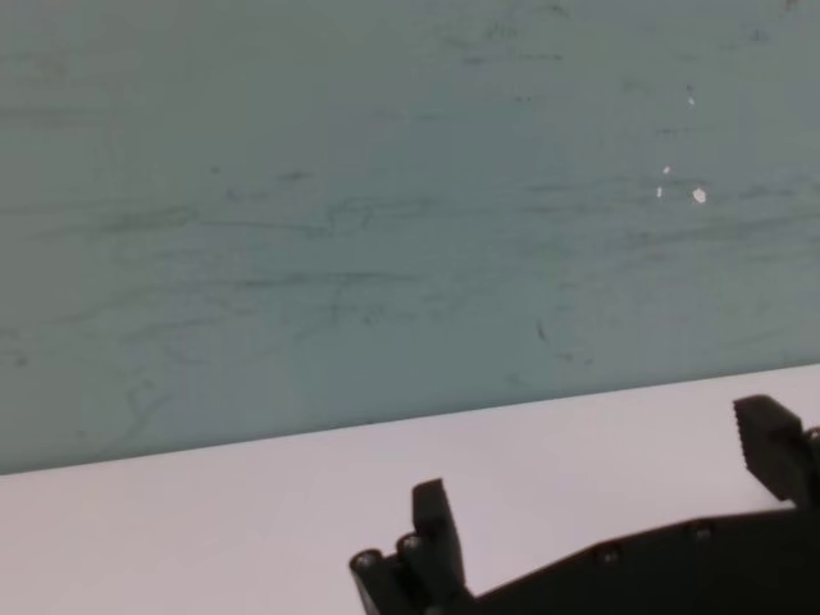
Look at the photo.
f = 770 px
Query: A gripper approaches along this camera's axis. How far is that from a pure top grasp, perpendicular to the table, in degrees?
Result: 74
